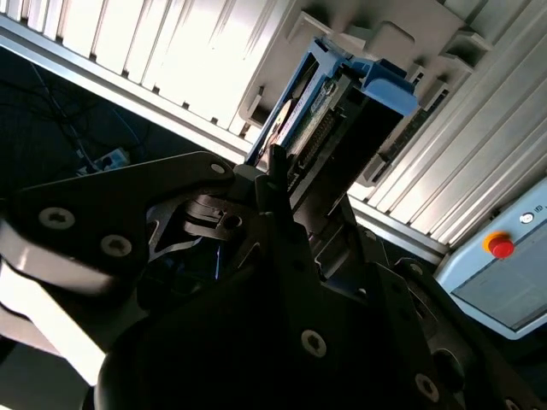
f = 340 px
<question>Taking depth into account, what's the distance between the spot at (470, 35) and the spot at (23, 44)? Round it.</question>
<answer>Around 0.49 m.</answer>
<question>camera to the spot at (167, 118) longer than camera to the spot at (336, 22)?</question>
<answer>Yes</answer>
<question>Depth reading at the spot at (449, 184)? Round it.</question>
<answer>0.47 m from the camera.</answer>
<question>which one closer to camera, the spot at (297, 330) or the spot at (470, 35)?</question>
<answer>The spot at (297, 330) is nearer the lens.</answer>
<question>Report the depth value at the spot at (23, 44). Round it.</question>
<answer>The camera is 0.39 m from the spot at (23, 44).</answer>
